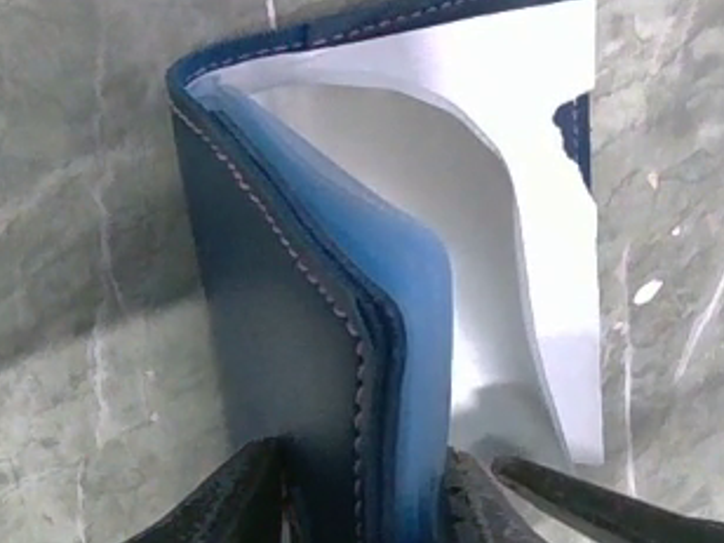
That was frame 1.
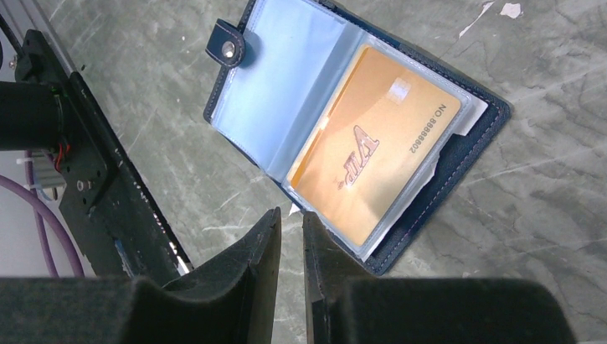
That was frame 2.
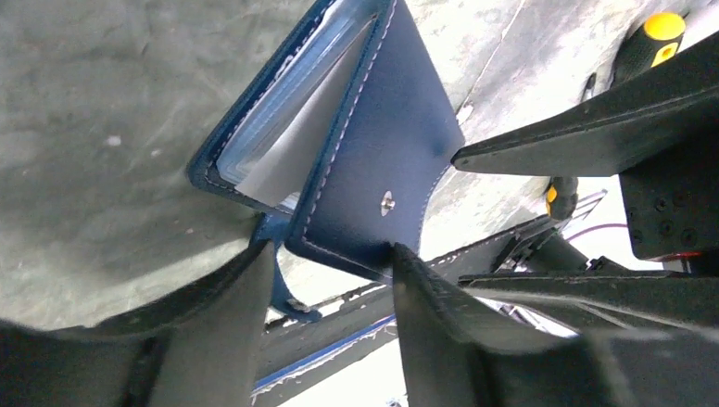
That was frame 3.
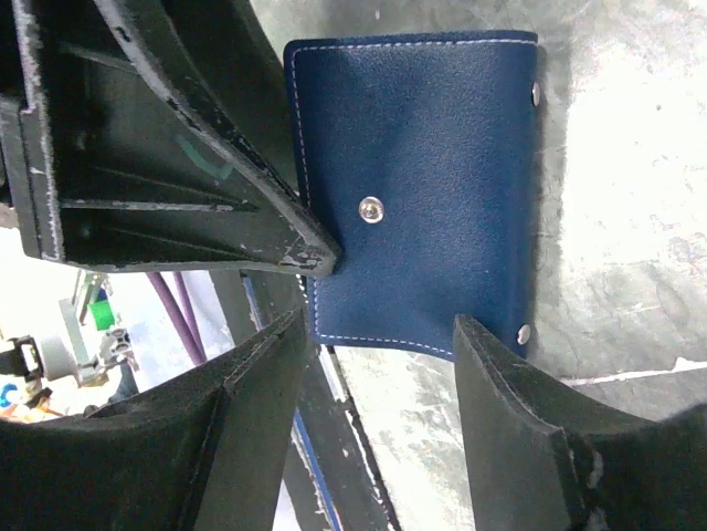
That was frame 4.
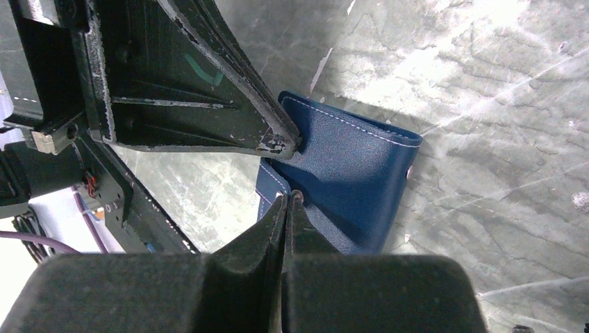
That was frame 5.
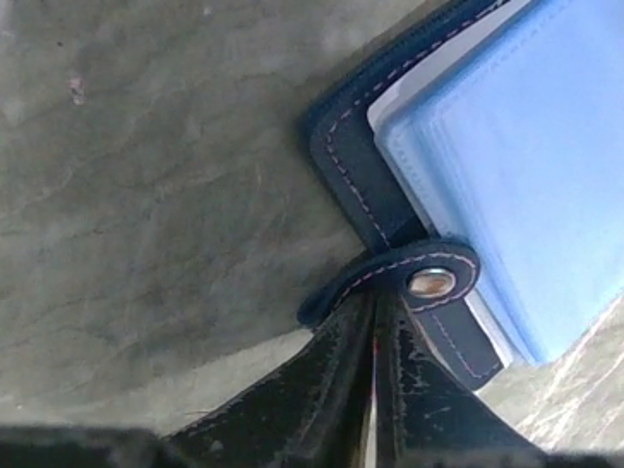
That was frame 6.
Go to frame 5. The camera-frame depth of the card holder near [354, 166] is 138 mm.
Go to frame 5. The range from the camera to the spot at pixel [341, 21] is 138 mm.
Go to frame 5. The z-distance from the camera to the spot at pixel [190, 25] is 104 mm.
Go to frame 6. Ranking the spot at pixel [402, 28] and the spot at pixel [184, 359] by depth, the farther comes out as the spot at pixel [184, 359].
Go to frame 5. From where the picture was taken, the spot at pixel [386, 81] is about 134 mm away.
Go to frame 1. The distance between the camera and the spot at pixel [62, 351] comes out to 168 mm.
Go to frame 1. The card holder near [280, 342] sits 137 mm from the camera.
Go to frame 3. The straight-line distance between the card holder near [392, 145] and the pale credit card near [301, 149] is 28 mm.
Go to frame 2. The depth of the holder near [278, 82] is 204 mm.
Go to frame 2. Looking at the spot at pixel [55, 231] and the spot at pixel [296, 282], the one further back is the spot at pixel [55, 231].
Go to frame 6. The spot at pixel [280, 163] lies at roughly 124 mm from the camera.
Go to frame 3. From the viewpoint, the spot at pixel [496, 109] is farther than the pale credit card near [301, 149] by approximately 100 mm.
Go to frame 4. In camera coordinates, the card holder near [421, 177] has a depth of 144 mm.
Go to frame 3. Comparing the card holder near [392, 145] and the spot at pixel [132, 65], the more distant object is the card holder near [392, 145].
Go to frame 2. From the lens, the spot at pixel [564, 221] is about 147 mm away.
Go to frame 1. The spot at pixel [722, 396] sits 269 mm from the camera.
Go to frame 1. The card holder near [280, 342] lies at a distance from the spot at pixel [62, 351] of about 49 mm.
